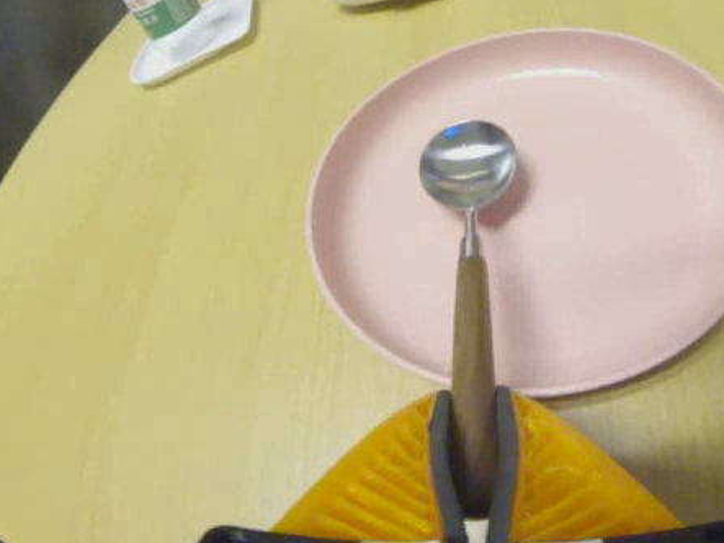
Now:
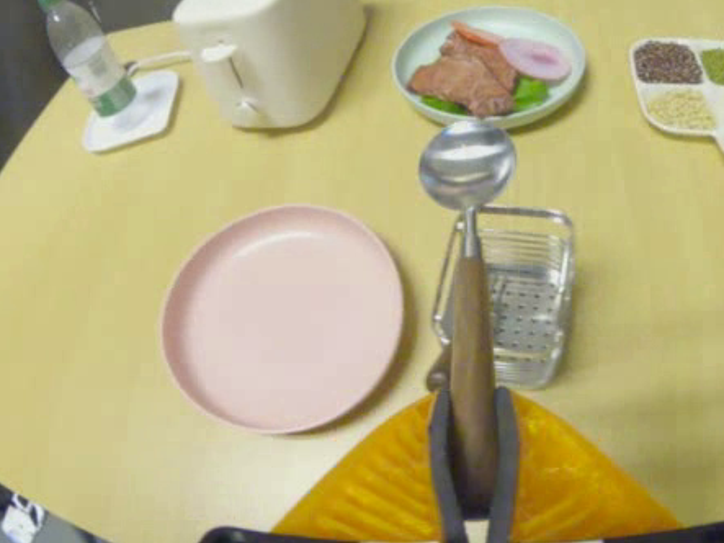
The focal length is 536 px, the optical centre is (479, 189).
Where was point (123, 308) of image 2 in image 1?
[216, 247]
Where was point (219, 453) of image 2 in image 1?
hidden
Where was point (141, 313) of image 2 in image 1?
[250, 246]
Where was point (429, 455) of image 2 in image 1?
on the gripper
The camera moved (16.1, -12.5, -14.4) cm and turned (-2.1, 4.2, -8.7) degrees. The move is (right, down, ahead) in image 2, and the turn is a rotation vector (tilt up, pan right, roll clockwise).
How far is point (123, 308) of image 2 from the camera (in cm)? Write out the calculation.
Match in image 1: (216, 247)
Lens distortion: too large to triangulate
Depth by eye ≈ 41.1 cm
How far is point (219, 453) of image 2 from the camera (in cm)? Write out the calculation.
Match in image 1: hidden, so can't triangulate
Depth by eye ≈ 32.1 cm
